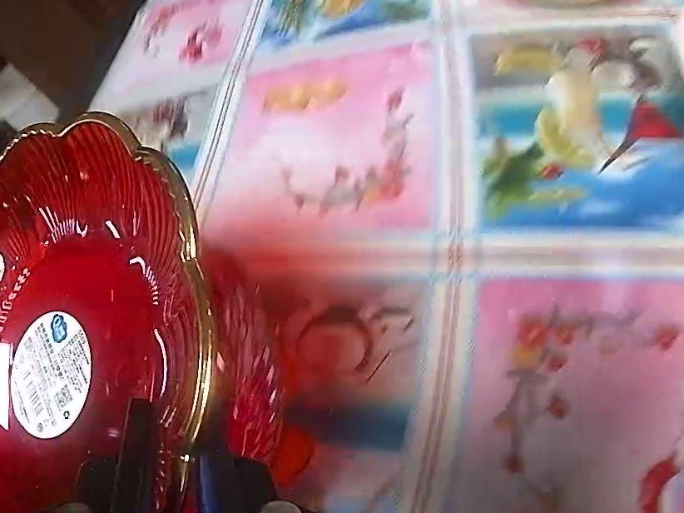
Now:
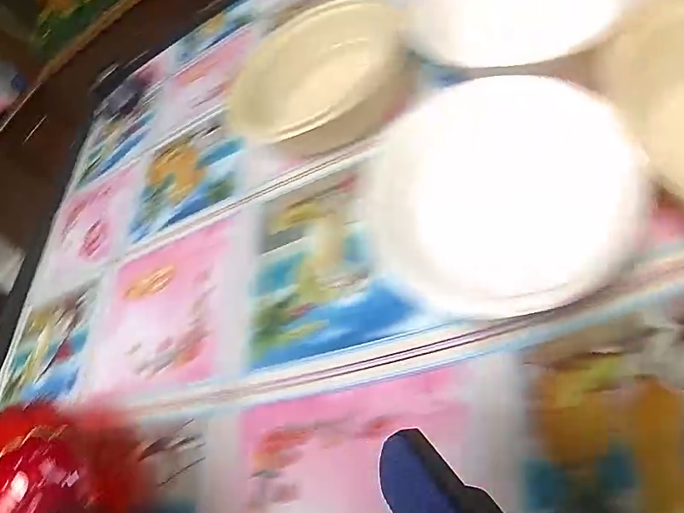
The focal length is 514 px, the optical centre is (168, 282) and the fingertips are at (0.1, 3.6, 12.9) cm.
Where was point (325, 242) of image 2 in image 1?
[571, 100]
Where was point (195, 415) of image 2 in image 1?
[406, 274]
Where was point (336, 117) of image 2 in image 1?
out of view
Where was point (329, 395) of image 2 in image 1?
[603, 285]
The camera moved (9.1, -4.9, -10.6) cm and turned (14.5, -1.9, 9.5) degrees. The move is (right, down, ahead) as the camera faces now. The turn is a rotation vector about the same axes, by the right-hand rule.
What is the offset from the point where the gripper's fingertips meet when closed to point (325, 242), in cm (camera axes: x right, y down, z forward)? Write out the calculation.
Same point in image 1: (571, 100)
Lens distortion: too large to triangulate
Depth by eye ≈ 29.7 cm
Right of the camera ≈ 9.4 cm
Down from the camera ≈ -2.4 cm
Offset = (right, down, depth) - fingertips = (9.4, -2.4, 29.7) - (0.1, 3.6, 12.9) = (9.3, -6.0, 16.8) cm
Is that point where the fingertips would close? no
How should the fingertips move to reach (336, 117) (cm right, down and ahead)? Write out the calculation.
Same point in image 1: out of view, so can't triangulate
Depth by eye ≈ 28.3 cm
Right of the camera ≈ 10.0 cm
Down from the camera ≈ -9.8 cm
Offset = (right, down, depth) - fingertips = (10.0, -9.8, 28.3) - (0.1, 3.6, 12.9) = (9.9, -13.4, 15.4) cm
Is that point where the fingertips would close? no
